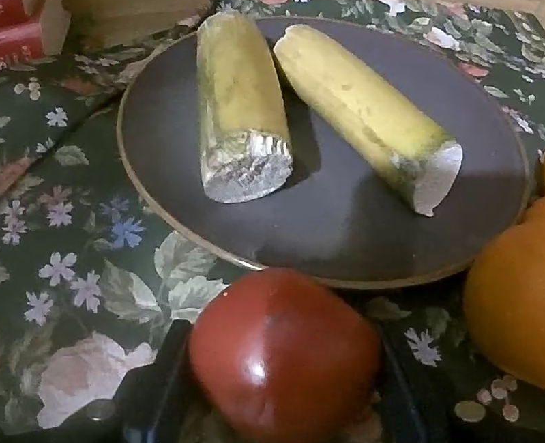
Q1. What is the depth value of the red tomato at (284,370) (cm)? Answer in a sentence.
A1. The z-distance from the camera to the red tomato at (284,370) is 8.7cm.

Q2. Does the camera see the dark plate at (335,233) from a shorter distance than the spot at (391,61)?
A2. Yes

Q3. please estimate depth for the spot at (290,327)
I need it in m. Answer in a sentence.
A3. Along the camera's viewing axis, the spot at (290,327) is 0.090m out.

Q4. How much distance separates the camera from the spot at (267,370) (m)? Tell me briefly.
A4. The spot at (267,370) appears at a camera distance of 0.087m.

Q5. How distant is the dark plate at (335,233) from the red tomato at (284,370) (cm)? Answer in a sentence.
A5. Measured in 3D, the distance from the red tomato at (284,370) to the dark plate at (335,233) is 7.8cm.

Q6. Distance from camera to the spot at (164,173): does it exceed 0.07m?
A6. Yes

